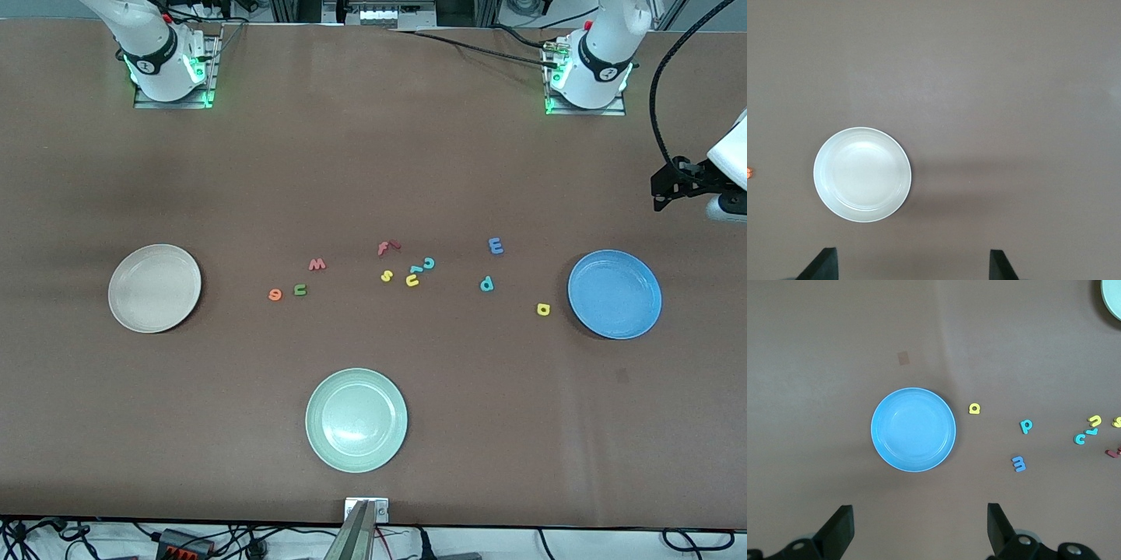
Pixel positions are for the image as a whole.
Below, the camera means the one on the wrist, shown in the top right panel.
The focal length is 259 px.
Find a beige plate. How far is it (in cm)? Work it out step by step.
Position in the image: (862, 175)
Endpoints: (813, 174), (911, 174)
Size in the image = 911 - 813 = 98 px
Real size ≈ 19.9 cm
Distance from the camera = focal length × real size / size in the image = 259 × 19.9 / 98 = 52.6 cm
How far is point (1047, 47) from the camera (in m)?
0.516
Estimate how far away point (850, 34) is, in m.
0.507
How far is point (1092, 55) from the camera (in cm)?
52.0
